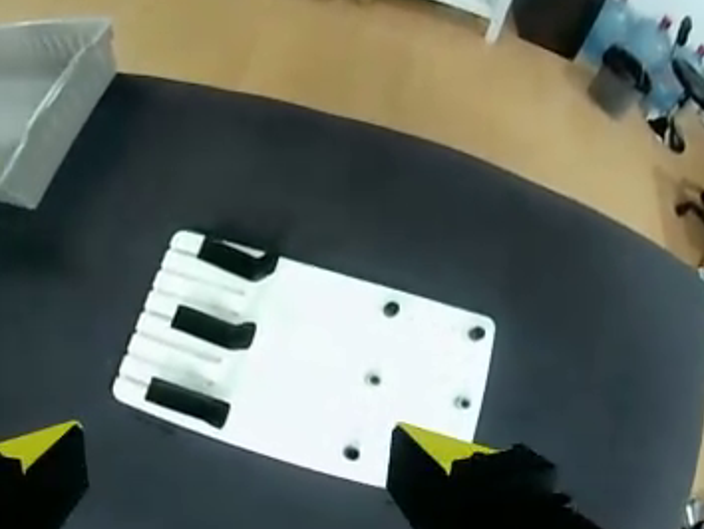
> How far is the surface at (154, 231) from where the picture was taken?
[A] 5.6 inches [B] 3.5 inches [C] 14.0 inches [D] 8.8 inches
[C]
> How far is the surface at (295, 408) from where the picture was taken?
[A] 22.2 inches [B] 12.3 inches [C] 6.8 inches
[B]
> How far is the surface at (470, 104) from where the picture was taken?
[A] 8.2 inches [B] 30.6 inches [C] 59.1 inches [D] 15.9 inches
[C]
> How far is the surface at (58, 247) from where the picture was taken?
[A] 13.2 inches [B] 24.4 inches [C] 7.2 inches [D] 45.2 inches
[A]
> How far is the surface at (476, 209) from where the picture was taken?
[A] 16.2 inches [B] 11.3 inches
[A]
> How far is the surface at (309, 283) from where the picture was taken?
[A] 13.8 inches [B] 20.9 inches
[A]
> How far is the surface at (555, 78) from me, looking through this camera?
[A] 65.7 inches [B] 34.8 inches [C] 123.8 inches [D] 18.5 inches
[A]
